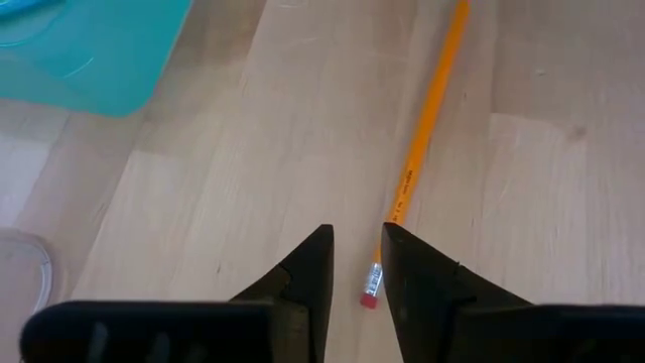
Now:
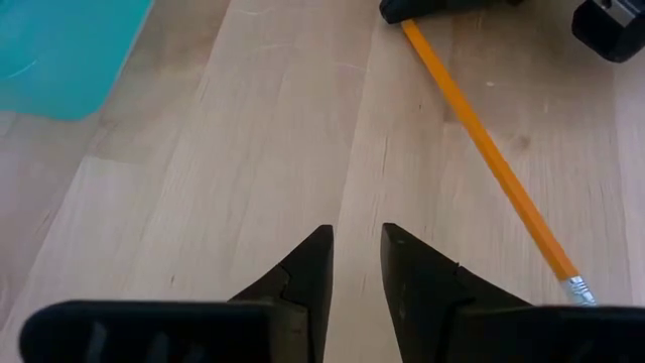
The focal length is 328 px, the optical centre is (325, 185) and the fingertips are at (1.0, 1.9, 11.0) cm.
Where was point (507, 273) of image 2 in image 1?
[561, 274]
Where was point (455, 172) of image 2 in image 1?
[503, 166]
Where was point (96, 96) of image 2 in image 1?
[142, 92]
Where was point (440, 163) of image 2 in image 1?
[487, 156]
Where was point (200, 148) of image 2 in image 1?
[241, 143]
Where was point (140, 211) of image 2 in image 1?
[186, 203]
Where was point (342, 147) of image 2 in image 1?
[384, 141]
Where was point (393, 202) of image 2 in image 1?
[438, 198]
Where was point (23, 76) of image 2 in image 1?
[77, 75]
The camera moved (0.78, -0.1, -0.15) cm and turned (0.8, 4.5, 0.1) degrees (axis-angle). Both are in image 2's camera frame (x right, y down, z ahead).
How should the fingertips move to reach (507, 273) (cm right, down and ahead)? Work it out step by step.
Match in image 1: (561, 274)
Lens distortion: small
With the camera's turn undone = (561, 274) rotated by (-0.8, -4.5, -0.1) degrees = (525, 274)
Shift in x = 525 - 507 = 18 px
Pixels from centre = 525 - 325 = 200 px
Depth = (focal length * move right - pixels from centre * move ahead) / shift = (328 * 0.78 - 200 * (-0.15)) / 18 = (255.84 - (-30)) / 18 = 285.84 / 18 = 15.9 cm
Right of the camera = (x - centre x) * depth / focal length = (507 - 325) * 15.9 / 328 = 8.8 cm
Down from the camera = (y - centre y) * depth / focal length = (273 - 185) * 15.9 / 328 = 4.3 cm
From the fingertips = (right, down, depth) - fingertips = (8.8, 4.3, 15.9) - (1.0, 1.9, 11.0) = (7.8, 2.4, 4.9) cm
Between the fingers? no
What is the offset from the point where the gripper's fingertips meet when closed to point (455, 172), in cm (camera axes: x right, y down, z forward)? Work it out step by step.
Match in image 1: (503, 166)
Lens distortion: small
With the camera's turn undone = (503, 166) rotated by (-0.8, -4.5, -0.1) degrees = (471, 171)
Shift in x = 471 - 455 = 16 px
Pixels from centre = 471 - 325 = 146 px
Depth = (focal length * move right - pixels from centre * move ahead) / shift = (328 * 0.78 - 146 * (-0.15)) / 16 = (255.84 - (-21.9)) / 16 = 277.74 / 16 = 17.4 cm
Right of the camera = (x - centre x) * depth / focal length = (455 - 325) * 17.4 / 328 = 6.9 cm
Down from the camera = (y - centre y) * depth / focal length = (172 - 185) * 17.4 / 328 = -0.7 cm
From the fingertips = (right, down, depth) - fingertips = (6.9, -0.7, 17.4) - (1.0, 1.9, 11.0) = (5.9, -2.6, 6.4) cm
Between the fingers? no
